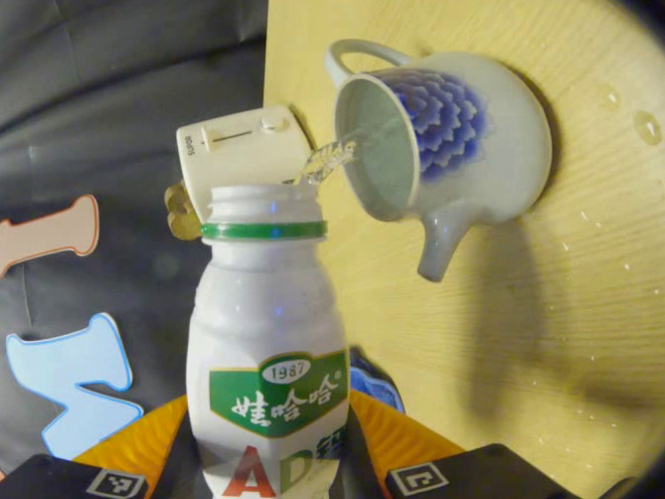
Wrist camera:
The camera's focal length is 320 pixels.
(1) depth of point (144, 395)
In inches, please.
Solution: About 16.9in.
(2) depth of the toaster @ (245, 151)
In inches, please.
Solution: About 13.2in.
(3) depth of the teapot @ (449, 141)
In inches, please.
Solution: About 3.7in.
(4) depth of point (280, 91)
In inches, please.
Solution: About 17.0in.
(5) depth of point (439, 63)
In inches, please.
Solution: About 3.9in.
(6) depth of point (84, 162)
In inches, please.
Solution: About 19.8in.
